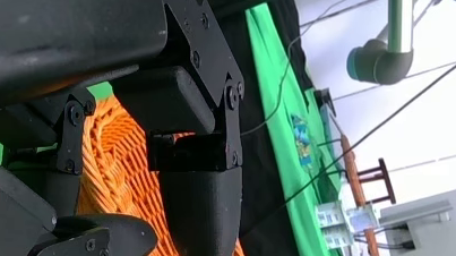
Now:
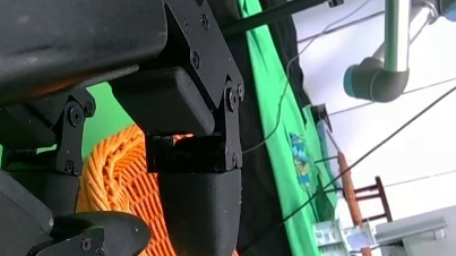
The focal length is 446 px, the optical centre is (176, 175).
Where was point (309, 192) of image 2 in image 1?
[311, 173]
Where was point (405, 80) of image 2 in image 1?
[409, 62]
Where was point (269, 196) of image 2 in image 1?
[271, 178]
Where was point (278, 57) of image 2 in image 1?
[279, 38]
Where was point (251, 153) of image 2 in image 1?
[252, 134]
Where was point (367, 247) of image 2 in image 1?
[370, 228]
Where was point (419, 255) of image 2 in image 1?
[424, 238]
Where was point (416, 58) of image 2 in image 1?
[421, 40]
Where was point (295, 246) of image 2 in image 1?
[297, 227]
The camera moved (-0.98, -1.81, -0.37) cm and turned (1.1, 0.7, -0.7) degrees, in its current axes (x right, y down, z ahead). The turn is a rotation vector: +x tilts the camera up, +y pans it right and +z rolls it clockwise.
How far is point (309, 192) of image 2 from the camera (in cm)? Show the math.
Match in image 1: (311, 173)
Lens distortion: small
With the camera's turn undone = (311, 173) rotated by (-1.1, -0.7, 0.7) degrees = (305, 183)
Disparity in y = 183 - 192 = -9 px, too small to triangulate
Depth by eye: about 104.7 cm
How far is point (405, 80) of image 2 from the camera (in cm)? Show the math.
Match in image 1: (409, 62)
Lens distortion: small
With the camera's turn undone = (409, 62) rotated by (-1.1, -0.7, 0.7) degrees = (402, 75)
Disparity in y = 75 - 80 = -5 px, too small to triangulate
Depth by eye: about 135.2 cm
